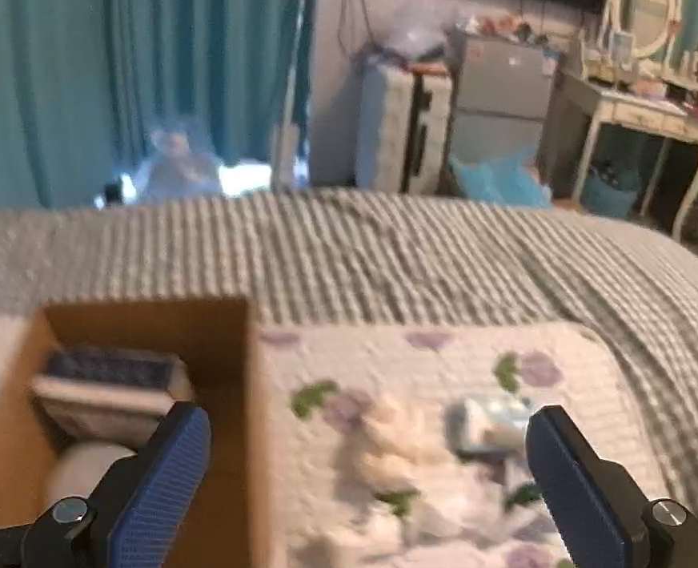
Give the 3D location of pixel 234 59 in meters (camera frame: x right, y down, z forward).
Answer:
(-0.501, -0.966, 1.943)

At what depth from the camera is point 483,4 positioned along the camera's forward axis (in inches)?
71.70

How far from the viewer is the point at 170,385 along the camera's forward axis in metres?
0.32

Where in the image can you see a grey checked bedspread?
(448,257)

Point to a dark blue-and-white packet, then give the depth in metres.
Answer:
(103,384), 0.318 metres

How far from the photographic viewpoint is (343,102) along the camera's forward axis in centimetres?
207.6

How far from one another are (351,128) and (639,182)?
139.9 cm

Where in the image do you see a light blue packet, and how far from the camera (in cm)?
(484, 420), 40.0 cm

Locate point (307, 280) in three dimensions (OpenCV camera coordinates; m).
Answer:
(-0.045, -0.003, 0.535)

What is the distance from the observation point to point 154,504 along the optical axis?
0.268 ft

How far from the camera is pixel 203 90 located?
201.5 cm

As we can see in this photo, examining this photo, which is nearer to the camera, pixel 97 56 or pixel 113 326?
pixel 113 326

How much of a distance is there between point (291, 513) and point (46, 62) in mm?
1664

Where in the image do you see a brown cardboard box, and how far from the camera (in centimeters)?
(224, 384), 41.0 centimeters

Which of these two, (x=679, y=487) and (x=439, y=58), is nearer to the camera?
(x=679, y=487)

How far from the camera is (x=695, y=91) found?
5.691 feet

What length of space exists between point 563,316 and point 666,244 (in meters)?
0.34

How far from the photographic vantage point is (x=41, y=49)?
1261 millimetres

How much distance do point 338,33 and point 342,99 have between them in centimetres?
30.2

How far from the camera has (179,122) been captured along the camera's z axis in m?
2.00

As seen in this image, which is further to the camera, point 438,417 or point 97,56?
point 97,56
